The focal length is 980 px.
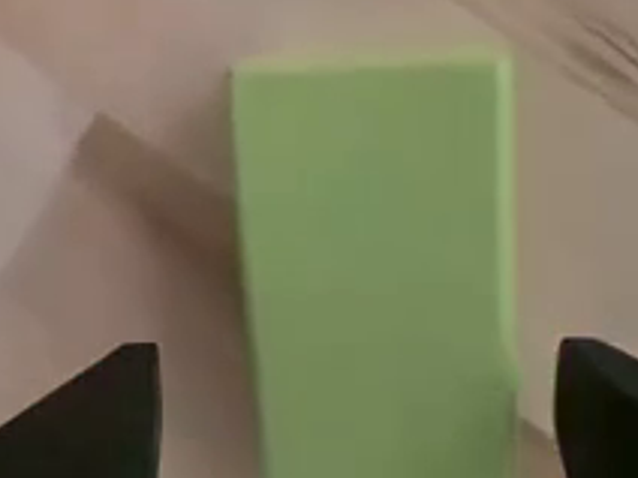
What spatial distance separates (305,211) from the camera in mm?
105

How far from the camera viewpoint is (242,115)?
103 millimetres

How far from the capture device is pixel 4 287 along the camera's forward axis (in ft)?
0.44

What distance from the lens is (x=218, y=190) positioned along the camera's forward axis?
4.83 inches

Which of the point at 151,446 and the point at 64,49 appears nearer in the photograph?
the point at 151,446

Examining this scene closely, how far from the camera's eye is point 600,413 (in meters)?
0.10

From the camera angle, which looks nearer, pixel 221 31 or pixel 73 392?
pixel 73 392

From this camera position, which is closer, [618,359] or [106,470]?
[106,470]

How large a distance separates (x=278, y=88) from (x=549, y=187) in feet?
0.11

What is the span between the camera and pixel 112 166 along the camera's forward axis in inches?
4.89

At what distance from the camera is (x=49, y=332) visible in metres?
0.14

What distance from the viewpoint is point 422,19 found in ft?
0.36

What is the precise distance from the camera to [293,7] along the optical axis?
4.44 inches

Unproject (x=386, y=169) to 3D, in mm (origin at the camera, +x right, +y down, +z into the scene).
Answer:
(7, -7, 102)

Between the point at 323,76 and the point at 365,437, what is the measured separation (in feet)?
0.14

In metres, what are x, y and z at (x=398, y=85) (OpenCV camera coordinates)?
(0.008, -0.016, 0.099)

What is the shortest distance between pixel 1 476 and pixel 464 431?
0.06 meters

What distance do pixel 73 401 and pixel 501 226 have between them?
0.05 m

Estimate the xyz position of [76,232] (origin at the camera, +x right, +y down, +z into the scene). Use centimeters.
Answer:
(-3.2, -0.1, 12.9)
